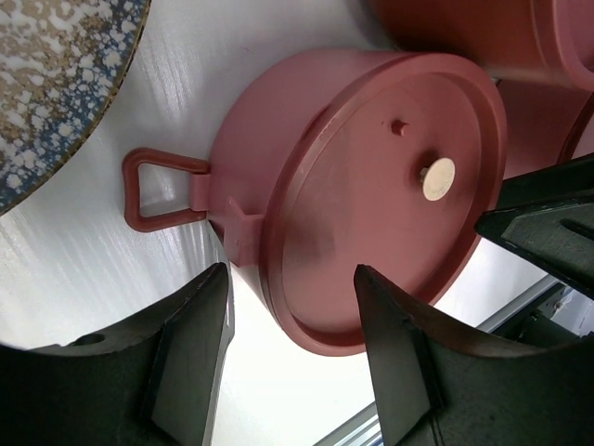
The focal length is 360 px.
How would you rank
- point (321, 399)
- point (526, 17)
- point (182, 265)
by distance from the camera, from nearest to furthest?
point (526, 17) → point (182, 265) → point (321, 399)

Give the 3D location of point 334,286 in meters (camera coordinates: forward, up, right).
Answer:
(0.168, -0.028, 0.017)

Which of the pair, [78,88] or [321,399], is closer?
[78,88]

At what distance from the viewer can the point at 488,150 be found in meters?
0.185

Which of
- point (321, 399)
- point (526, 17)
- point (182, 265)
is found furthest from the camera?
point (321, 399)

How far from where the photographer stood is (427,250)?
200mm

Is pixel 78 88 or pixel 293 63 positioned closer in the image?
pixel 78 88

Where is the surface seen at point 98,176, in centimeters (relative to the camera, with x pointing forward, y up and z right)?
(15.1, 2.1, -8.4)

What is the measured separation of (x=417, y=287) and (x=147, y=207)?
5.99 inches

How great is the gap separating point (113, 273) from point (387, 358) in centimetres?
13.5

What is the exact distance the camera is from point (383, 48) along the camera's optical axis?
20.1 cm

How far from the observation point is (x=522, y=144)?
0.255 m

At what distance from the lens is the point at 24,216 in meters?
0.143

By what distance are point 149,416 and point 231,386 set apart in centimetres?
19.7

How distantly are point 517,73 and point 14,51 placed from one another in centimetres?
18.4

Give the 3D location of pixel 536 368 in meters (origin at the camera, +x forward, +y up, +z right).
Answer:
(0.043, -0.017, 0.029)

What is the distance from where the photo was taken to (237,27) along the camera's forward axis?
6.15 inches

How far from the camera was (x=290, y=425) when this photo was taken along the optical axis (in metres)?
0.313

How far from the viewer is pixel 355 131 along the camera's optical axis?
13.3 cm

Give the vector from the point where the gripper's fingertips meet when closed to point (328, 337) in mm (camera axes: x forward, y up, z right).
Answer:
(25, -34, 16)

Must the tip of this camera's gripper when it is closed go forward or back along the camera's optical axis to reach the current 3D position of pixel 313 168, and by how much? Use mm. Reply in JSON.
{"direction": "back", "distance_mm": 21}

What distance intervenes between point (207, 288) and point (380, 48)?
165mm

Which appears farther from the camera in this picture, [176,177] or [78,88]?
[176,177]

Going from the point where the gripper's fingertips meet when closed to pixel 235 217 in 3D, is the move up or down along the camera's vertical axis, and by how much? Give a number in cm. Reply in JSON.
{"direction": "up", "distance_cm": 2.2}

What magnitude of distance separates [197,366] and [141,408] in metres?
0.036

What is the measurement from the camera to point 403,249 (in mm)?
187

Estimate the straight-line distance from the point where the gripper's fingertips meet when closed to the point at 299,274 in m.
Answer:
0.002
